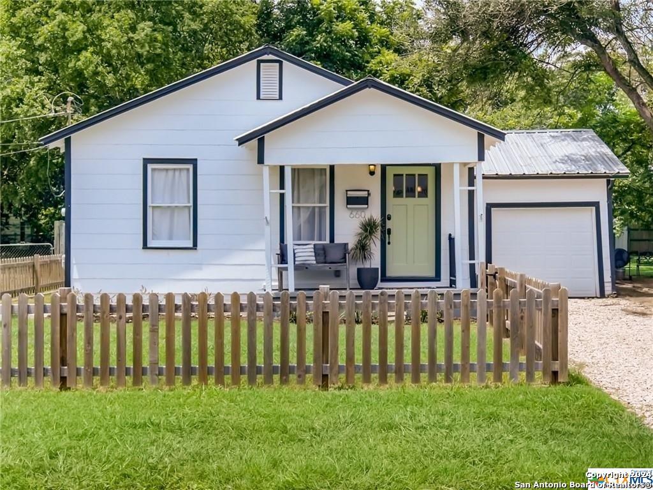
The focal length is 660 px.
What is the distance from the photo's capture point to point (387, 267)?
1376cm

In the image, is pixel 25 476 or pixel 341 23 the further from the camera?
pixel 341 23

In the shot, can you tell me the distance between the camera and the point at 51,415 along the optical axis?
5617 millimetres

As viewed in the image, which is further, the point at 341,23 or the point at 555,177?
the point at 341,23

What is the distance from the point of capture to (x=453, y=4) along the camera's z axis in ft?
55.5

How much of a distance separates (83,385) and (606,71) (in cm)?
1474

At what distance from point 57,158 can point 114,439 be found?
943 inches

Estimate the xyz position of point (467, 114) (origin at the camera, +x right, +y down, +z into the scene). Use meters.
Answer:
(5.35, -4.94, 25.12)

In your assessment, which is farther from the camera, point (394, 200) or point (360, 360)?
point (394, 200)

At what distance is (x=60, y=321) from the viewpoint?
21.9 ft

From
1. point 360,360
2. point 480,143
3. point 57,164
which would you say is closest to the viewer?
point 360,360

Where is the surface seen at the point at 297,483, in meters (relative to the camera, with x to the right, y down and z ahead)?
(-0.19, 1.57, 4.37)

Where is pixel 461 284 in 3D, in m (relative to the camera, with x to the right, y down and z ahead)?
(2.58, 0.75, 12.72)

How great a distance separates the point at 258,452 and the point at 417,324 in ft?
8.01

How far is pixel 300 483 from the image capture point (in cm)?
437

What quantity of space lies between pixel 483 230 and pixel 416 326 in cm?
652

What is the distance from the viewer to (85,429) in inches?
206

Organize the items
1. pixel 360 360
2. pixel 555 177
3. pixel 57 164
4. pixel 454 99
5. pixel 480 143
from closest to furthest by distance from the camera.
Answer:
pixel 360 360, pixel 480 143, pixel 555 177, pixel 454 99, pixel 57 164

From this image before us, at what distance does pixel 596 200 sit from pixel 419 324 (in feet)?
33.7

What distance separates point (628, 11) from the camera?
50.6 ft

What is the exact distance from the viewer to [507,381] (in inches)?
267

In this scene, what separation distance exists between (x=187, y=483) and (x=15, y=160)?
27116mm

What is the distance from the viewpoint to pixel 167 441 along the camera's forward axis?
16.4 feet
